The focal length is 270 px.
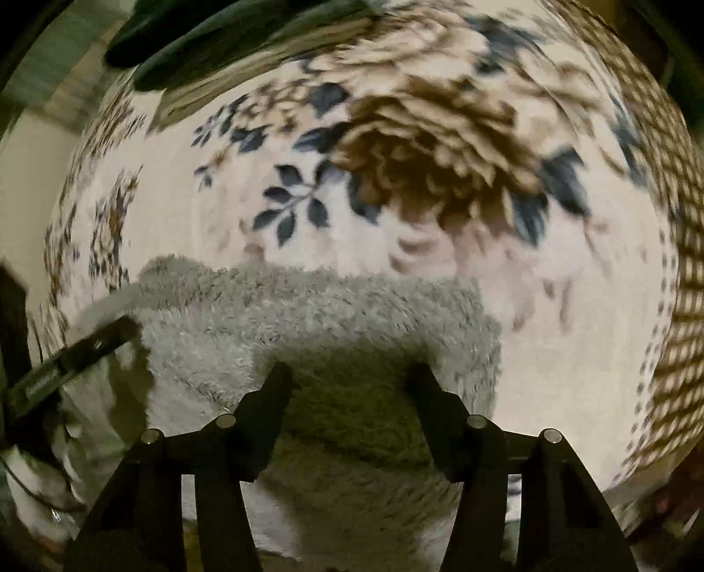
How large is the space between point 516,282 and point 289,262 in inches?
6.49

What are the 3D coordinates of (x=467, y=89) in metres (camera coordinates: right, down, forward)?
(0.108, -0.190, 0.174)

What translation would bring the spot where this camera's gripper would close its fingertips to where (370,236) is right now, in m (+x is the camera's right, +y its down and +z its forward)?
(0.015, -0.080, 0.058)

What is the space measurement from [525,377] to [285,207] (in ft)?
0.73

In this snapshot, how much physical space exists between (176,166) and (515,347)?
0.40m

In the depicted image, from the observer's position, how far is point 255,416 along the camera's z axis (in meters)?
0.08

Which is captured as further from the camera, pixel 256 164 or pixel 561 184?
pixel 256 164

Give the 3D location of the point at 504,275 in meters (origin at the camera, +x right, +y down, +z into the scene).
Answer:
(0.104, -0.015, 0.158)

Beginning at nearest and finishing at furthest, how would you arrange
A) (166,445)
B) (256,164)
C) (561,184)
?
(166,445) < (561,184) < (256,164)

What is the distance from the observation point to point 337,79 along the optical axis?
212 mm

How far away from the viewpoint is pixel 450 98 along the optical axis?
17.7 cm

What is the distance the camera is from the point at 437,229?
0.17 meters

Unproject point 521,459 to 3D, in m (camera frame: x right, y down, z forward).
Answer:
(0.053, 0.049, 0.059)

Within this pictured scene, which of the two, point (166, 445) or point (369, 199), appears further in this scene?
point (369, 199)

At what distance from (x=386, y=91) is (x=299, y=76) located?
4.54 inches

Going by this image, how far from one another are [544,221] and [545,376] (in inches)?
4.30

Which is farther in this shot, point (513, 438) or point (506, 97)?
point (506, 97)

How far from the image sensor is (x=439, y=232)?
173 millimetres

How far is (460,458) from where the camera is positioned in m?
0.06

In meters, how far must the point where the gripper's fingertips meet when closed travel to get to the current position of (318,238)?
0.11

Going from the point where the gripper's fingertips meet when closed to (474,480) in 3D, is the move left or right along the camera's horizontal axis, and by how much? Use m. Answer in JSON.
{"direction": "right", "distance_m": 0.030}

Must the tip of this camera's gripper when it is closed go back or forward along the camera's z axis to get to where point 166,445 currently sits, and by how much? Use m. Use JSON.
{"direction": "back", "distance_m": 0.067}

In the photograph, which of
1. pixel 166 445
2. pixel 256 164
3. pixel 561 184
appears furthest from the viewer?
pixel 256 164

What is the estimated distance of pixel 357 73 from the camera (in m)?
0.21

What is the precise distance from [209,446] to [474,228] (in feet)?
0.61

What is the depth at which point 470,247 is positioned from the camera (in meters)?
0.17

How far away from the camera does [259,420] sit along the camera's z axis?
81 mm
